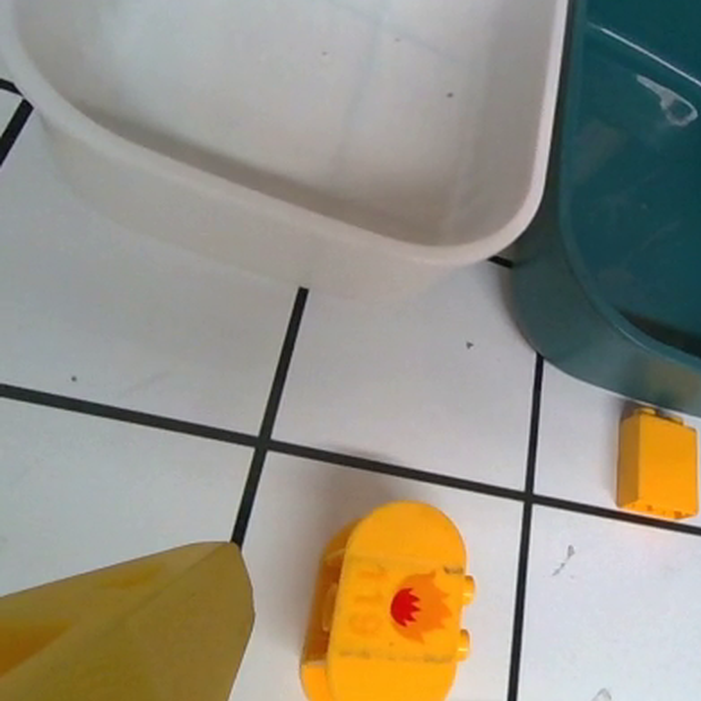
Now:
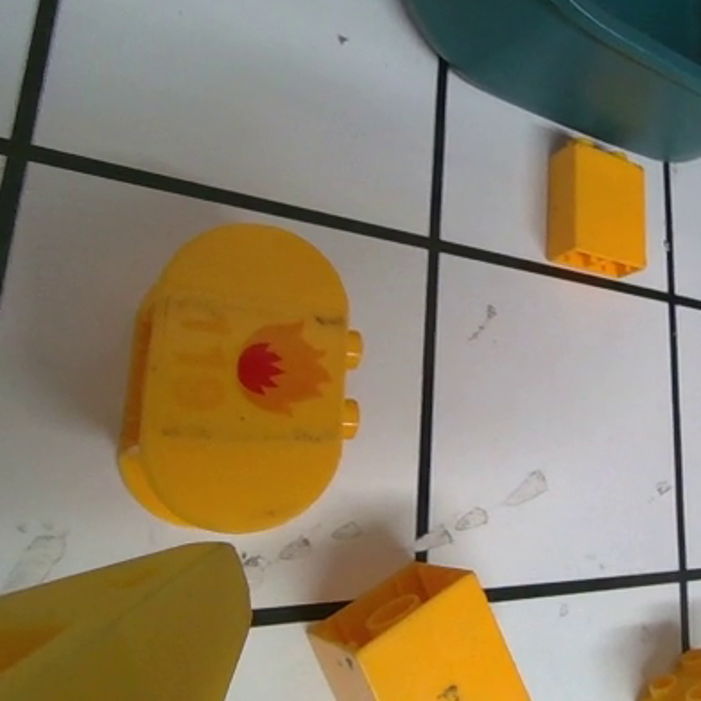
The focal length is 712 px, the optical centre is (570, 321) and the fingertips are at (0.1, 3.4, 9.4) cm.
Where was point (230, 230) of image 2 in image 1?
[392, 507]
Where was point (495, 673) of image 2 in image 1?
out of view
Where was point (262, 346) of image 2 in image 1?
[407, 590]
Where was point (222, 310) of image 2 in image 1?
[384, 564]
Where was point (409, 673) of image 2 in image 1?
out of view
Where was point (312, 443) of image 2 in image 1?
[436, 664]
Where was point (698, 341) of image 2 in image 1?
out of view
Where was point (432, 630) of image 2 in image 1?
out of view
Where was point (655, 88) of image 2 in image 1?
out of view
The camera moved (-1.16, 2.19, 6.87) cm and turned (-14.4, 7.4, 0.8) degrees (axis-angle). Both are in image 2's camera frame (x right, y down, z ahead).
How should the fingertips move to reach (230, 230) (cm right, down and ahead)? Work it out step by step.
In image 1: (392, 507)
Lens distortion: small
Corrected for the turn = (392, 507) rotated by (14.4, -7.4, -0.8) degrees = (299, 331)
Shift in y = 331 − 230 = 101 px
Pixels from centre = 331 − 321 = 10 px
Depth = (focal length × move down − pixels from centre × move ahead) ÷ shift = (712 × 2.19 − 10 × 6.87) ÷ 101 = (1559.28 − 68.7) ÷ 101 = 1490.58 ÷ 101 = 14.8 cm
Right of the camera = (x − centre x) × depth ÷ focal length = (230 − 570) × 14.8 ÷ 712 = -7.1 cm
Down from the camera = (y − centre y) × depth ÷ focal length = (230 − 321) × 14.8 ÷ 712 = -1.9 cm
Offset = (right, down, depth) − fingertips = (-7.1, -1.9, 14.8) − (0.1, 3.4, 9.4) = (-7.2, -5.3, 5.4) cm
Between the fingers? no
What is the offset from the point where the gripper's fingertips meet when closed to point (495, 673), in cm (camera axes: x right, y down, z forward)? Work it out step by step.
In image 1: out of view, so can't triangulate
Depth by eye ≈ 16.2 cm
Right of the camera = (x − centre x) × depth ÷ focal length = (495 − 570) × 16.2 ÷ 712 = -1.7 cm
Down from the camera = (y − centre y) × depth ÷ focal length = (673 − 321) × 16.2 ÷ 712 = 8.0 cm
Offset = (right, down, depth) − fingertips = (-1.7, 8.0, 16.2) − (0.1, 3.4, 9.4) = (-1.8, 4.6, 6.8) cm
Between the fingers? no
